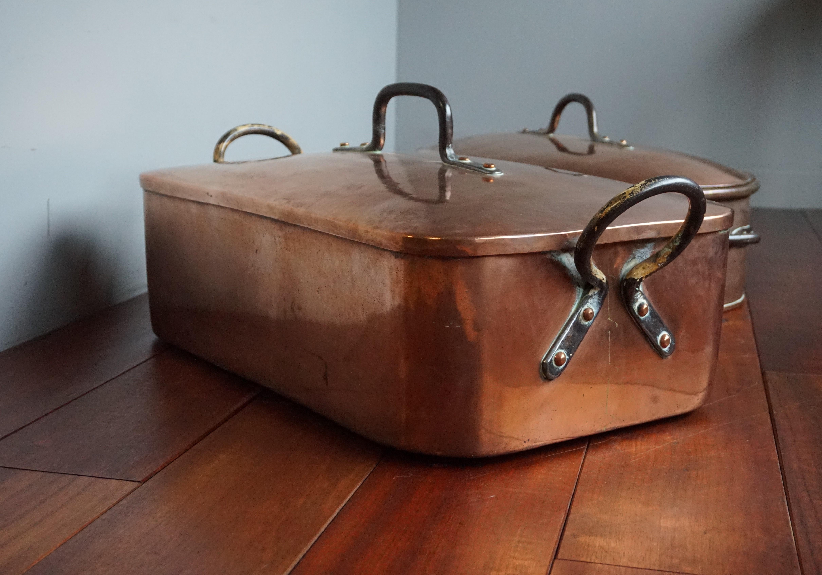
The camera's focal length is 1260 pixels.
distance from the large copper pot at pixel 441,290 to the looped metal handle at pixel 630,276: 15 centimeters
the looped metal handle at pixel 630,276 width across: 10 centimeters
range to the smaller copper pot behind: 133 centimeters
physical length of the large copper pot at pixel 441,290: 44 centimeters
